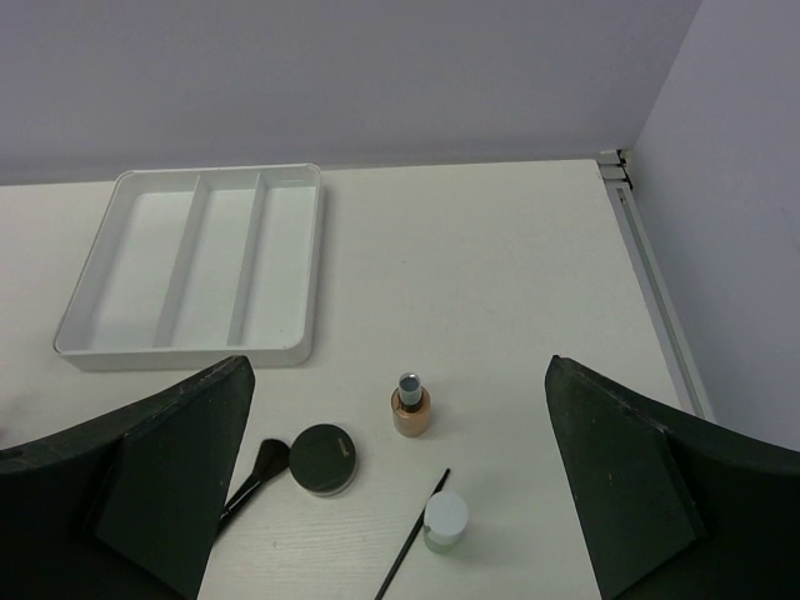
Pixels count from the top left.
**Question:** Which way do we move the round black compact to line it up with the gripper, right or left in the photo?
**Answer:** right

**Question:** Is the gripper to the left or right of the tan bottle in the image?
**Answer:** left

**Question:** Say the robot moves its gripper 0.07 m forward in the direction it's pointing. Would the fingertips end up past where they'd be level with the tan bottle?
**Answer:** no

